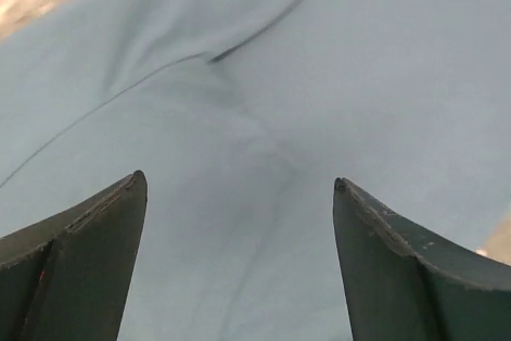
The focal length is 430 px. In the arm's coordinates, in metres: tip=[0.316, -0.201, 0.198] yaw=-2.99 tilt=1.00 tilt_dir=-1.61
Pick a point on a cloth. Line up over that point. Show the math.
Cloth: pixel (391, 32)
Going straight down, the gripper lands at: (181, 179)
Gap right in the picture ≈ 0.188 m
Gap up in the picture ≈ 0.136 m
Picture right, in the arm's axes = (cos(yaw), sin(yaw)) = (cos(-2.99), sin(-2.99)) = (-0.989, -0.151)
Picture up, in the arm's axes = (-sin(yaw), cos(yaw)) = (0.151, -0.989)
Move = gap right × picture right + gap up × picture up = 0.188 × (-0.989, -0.151) + 0.136 × (0.151, -0.989) = (-0.165, -0.163) m
Target = tip + move = (0.316, -0.201) + (-0.165, -0.163) = (0.151, -0.364) m
Length of the move = √((-0.165)² + (-0.163)²) = 0.232 m
Lined up already (within 0.02 m)? 0.232 ≥ 0.02, so no
